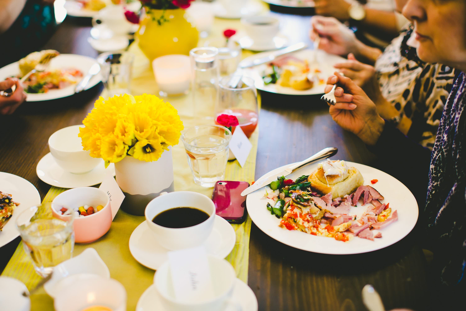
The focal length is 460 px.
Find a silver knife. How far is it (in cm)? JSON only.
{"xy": [291, 169], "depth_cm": 83.8}
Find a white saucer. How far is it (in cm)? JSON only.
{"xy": [158, 253], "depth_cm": 66.6}
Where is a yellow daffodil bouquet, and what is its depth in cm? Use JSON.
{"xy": [130, 128], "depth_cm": 68.2}
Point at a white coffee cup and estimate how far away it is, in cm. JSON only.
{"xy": [181, 233], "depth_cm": 62.2}
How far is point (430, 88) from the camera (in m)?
1.064
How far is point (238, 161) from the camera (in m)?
0.899
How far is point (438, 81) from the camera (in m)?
1.035
